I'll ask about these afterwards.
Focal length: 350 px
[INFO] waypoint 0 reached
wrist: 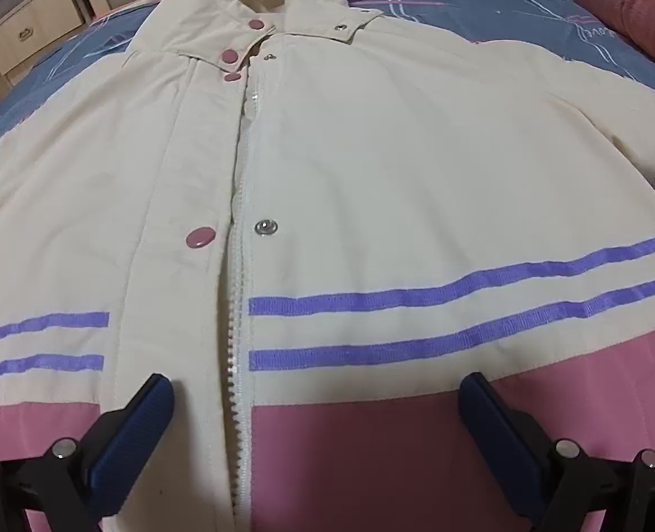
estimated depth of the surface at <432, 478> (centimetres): 8.5
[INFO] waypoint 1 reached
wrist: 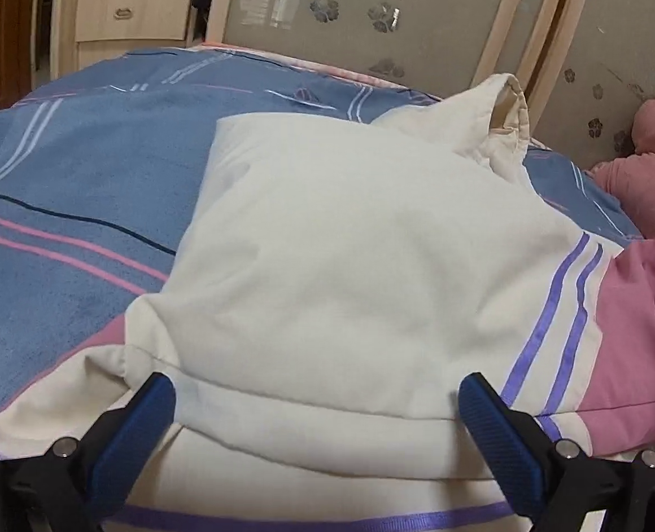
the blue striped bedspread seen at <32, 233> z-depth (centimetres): 13.7
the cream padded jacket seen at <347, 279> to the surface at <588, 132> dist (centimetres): 124.7
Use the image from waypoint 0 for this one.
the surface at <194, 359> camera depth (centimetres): 11.1
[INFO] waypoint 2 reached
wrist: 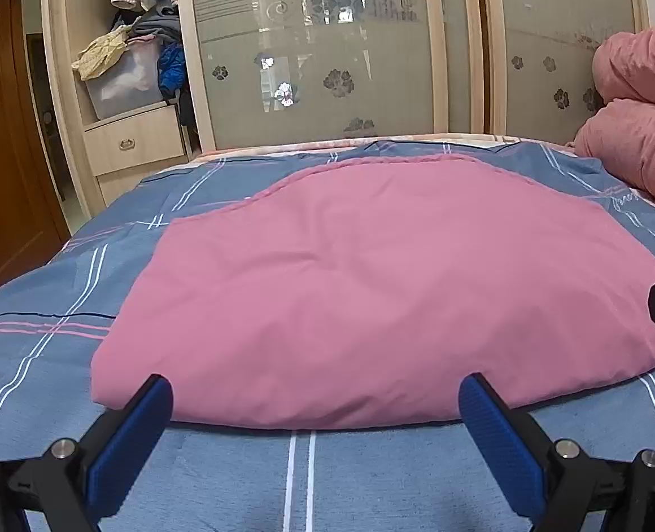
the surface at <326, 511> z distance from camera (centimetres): 15.8
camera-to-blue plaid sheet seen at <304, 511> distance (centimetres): 15.8
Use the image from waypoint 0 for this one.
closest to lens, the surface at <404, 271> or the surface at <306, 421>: surface at <306, 421>
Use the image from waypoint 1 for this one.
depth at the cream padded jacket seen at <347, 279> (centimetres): 11.9
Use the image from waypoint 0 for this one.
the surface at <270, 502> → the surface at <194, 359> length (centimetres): 5.5
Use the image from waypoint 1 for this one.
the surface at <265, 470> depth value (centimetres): 9.7
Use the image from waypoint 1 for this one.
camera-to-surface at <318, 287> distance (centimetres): 11.6
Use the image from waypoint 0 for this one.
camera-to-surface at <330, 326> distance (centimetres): 11.5
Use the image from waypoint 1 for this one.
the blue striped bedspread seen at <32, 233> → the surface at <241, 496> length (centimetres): 16.7
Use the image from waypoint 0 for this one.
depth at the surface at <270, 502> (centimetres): 8.5
